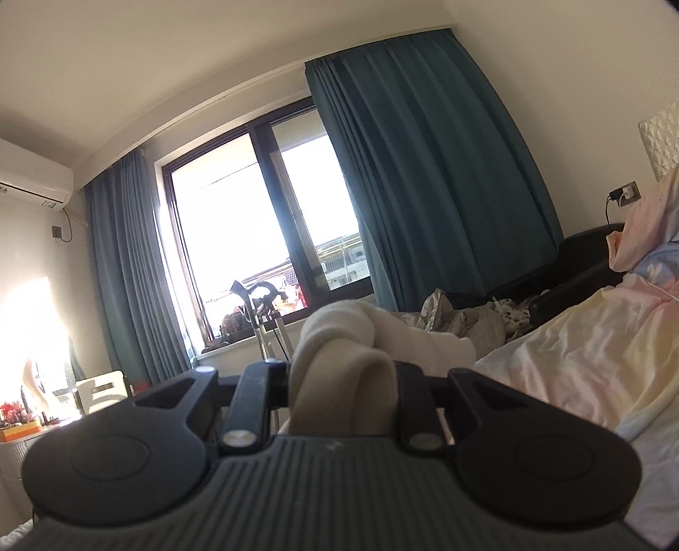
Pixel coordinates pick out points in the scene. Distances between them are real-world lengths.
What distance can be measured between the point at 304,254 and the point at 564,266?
5.228ft

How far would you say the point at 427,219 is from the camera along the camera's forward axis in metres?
1.670

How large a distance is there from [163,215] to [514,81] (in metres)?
2.466

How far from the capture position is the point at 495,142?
164.9 cm

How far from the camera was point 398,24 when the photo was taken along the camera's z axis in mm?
1655

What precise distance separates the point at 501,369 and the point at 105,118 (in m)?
2.570

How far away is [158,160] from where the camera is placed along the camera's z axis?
2007 mm

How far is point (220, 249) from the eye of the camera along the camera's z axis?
2102 millimetres

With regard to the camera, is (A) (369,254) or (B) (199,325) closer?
(A) (369,254)

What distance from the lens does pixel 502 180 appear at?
64.68 inches

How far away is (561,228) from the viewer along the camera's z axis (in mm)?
1592

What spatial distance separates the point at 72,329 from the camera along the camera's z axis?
1.532 metres

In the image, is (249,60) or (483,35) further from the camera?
(249,60)

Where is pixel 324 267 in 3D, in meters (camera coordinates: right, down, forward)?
(-0.053, -0.041, 1.972)

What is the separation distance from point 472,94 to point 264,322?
6.140ft

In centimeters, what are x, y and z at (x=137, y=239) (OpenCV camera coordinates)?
(-132.9, -23.2, 185.8)

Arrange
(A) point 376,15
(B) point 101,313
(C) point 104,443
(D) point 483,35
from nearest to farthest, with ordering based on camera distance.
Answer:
(C) point 104,443 → (D) point 483,35 → (A) point 376,15 → (B) point 101,313
